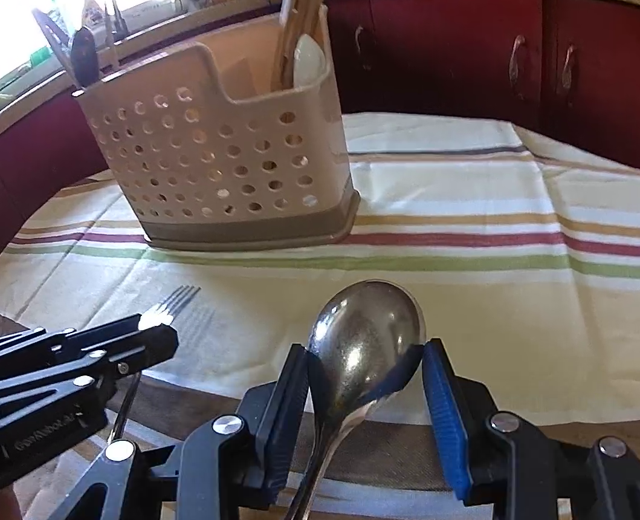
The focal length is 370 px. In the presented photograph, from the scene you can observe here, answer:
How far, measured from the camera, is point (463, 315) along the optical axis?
0.591ft

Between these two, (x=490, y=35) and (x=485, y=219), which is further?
(x=490, y=35)

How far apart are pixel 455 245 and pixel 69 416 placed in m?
0.218

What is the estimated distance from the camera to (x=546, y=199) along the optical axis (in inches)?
8.95

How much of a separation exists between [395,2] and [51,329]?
691mm

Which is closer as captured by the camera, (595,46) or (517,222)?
(517,222)

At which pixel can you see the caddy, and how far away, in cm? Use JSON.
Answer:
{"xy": [217, 164], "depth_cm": 22.0}

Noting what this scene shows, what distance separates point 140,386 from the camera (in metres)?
0.191

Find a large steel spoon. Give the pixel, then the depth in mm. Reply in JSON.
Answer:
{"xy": [368, 326], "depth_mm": 117}

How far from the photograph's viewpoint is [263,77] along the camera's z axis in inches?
9.10

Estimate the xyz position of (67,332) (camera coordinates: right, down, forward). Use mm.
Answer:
(-135, 37, 161)

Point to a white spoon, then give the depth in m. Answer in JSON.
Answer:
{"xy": [309, 60], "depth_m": 0.186}

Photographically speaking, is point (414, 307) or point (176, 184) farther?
point (176, 184)

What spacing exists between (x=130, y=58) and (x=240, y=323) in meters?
0.768

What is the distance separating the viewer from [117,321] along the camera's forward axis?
18.1 cm

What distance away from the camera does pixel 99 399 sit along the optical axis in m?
0.104

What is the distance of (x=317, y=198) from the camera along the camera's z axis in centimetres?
22.9

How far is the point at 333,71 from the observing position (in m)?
0.205

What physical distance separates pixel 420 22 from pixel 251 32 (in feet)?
1.510

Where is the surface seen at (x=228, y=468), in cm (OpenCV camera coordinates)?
(-2.1, 4.4, 6.9)
